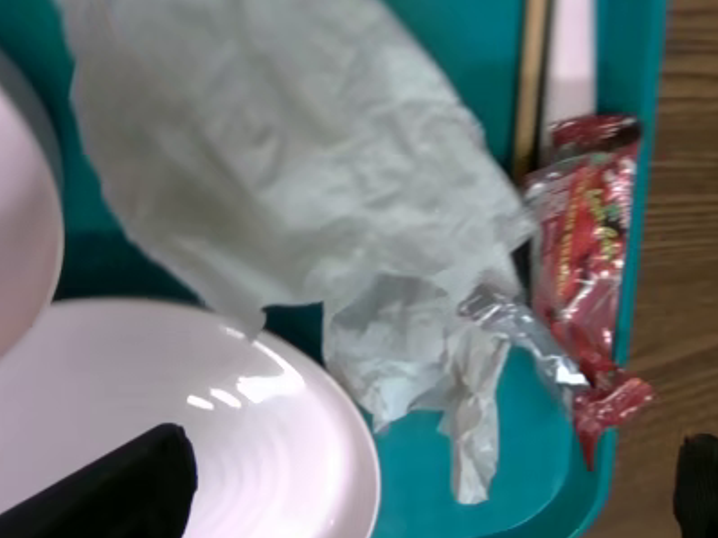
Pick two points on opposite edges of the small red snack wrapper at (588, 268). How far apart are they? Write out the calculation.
Actual size ≈ 13.1 cm
Opposite edges: (581, 118), (597, 443)
Apparent size = √((597 - 581)² + (443 - 118)²) = 325 px
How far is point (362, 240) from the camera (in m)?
0.157
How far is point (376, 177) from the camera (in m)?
0.158
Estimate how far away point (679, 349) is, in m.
0.285
